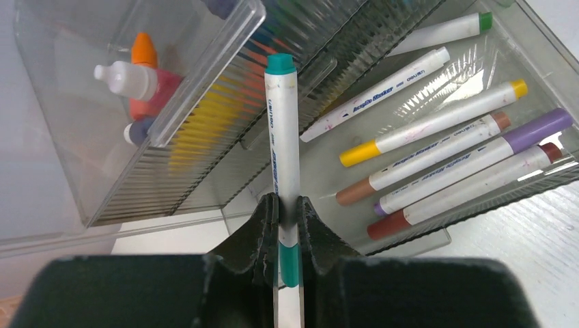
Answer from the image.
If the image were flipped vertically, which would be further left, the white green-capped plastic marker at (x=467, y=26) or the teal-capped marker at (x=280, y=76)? the teal-capped marker
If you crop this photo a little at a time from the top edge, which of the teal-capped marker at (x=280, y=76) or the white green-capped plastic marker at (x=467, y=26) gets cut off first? the white green-capped plastic marker
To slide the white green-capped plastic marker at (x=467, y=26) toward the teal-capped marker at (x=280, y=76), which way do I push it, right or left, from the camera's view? left
